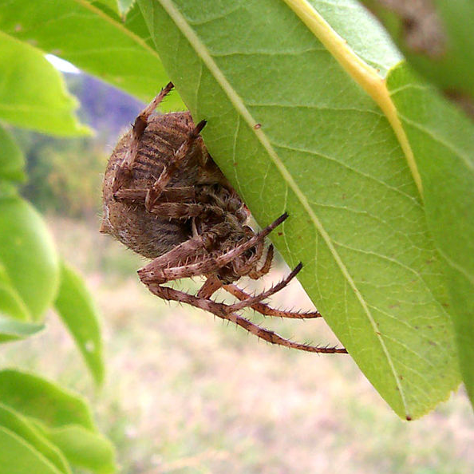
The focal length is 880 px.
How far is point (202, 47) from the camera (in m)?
0.12
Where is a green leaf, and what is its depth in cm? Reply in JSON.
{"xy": [17, 85], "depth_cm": 18.9}
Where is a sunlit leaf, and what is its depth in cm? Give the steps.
Location: (80, 319)
Endpoints: (63, 265), (101, 381)
Size in the image = sqrt((101 - 63)**2 + (381 - 265)**2) = 122 px
Real size ~ 3.0 cm
Distance from the camera = focal length * real size / size in the image = 880 * 3.0 / 122 = 21.6 cm
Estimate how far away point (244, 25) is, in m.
0.12
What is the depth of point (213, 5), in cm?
12.0
